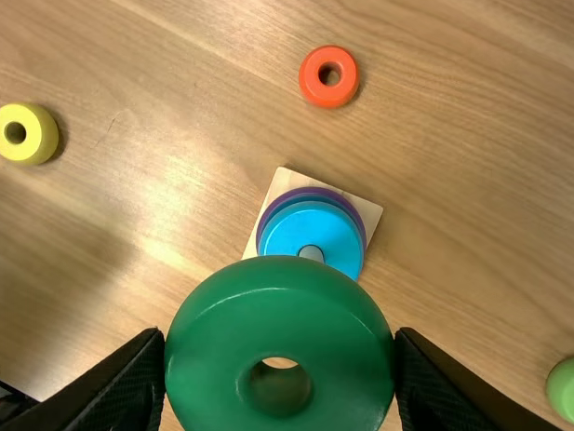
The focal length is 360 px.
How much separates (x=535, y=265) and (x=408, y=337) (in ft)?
0.848

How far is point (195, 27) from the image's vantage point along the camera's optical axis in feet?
0.897

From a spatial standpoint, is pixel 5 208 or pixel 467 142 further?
pixel 5 208

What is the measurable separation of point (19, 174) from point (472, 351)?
0.403m

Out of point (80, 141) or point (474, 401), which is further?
point (80, 141)

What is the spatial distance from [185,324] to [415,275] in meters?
0.241

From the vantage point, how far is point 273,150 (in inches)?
11.13

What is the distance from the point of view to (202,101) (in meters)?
0.280

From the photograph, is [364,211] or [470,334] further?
[470,334]

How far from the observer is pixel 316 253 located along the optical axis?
0.676 feet

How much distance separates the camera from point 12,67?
28.3 centimetres

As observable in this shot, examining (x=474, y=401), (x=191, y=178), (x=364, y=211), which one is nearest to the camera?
(x=474, y=401)

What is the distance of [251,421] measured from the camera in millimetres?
90

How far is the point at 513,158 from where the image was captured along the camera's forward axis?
0.276m

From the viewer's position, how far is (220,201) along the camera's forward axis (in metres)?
0.289

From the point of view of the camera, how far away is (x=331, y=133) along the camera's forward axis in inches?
10.99

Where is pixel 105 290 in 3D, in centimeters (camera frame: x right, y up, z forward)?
(-15.5, -6.4, 30.2)

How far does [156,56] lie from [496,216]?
0.292 metres

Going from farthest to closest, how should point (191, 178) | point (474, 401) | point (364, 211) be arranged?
point (191, 178) > point (364, 211) > point (474, 401)

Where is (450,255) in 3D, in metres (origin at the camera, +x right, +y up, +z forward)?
(0.129, -0.032, 0.287)

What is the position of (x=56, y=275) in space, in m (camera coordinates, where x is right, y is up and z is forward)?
(-0.198, -0.051, 0.302)

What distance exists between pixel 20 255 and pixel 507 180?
40.4 cm

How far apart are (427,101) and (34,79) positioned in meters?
0.310
